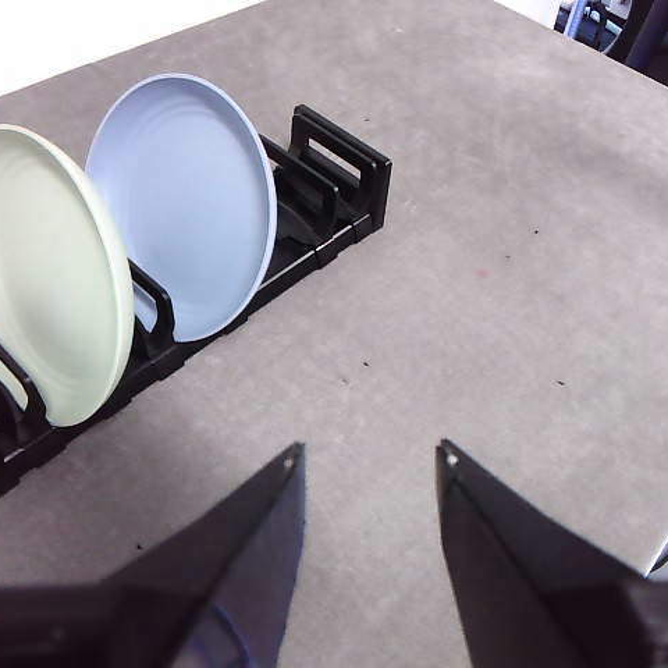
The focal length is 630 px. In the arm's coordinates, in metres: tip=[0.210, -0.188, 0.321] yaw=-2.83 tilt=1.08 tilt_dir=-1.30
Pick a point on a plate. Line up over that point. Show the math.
Plate: pixel (34, 244)
Spot straight below the gripper: below the image
Offset right in the image ≈ -0.222 m
Offset up in the image ≈ 0.271 m
Image right, in the arm's axes = (cos(yaw), sin(yaw)) = (cos(-2.83), sin(-2.83)) = (-0.952, -0.307)
Image up, in the arm's axes = (-sin(yaw), cos(yaw)) = (0.307, -0.952)
Move = offset right · image right + offset up · image up = -0.222 · (-0.952, -0.307) + 0.271 · (0.307, -0.952) = (0.295, -0.190) m
New position = tip + move = (0.210, -0.188) + (0.295, -0.190) = (0.505, -0.378) m
Length of the move = √(0.295² + (-0.190)²) = 0.351 m
Lined up before moving (within 0.02 m)? 0.351 ≥ 0.02, so no
